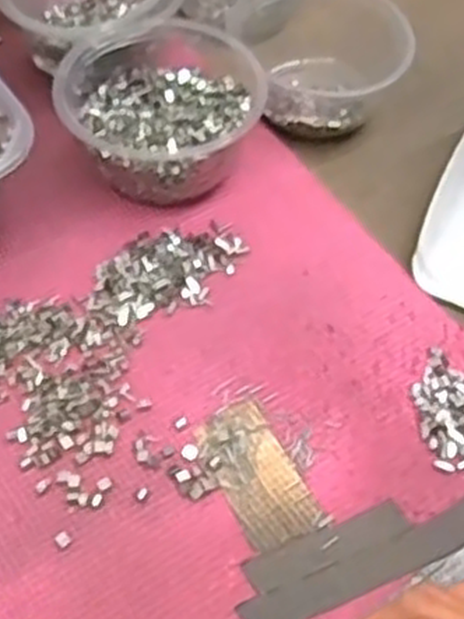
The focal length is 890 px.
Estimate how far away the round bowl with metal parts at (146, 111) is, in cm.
53.0
